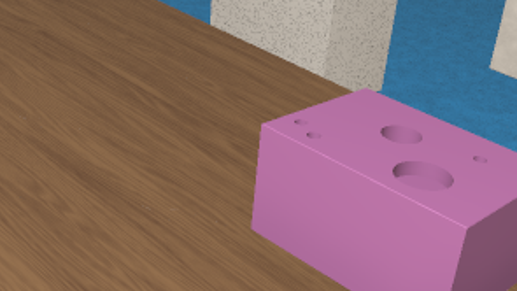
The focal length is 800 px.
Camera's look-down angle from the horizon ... 27 degrees
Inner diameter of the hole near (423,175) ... 34 millimetres
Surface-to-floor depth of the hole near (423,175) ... 9 millimetres
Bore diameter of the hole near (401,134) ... 25 millimetres
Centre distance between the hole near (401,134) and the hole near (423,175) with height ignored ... 51 millimetres
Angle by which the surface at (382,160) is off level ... 1 degree
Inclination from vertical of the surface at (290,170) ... 0 degrees
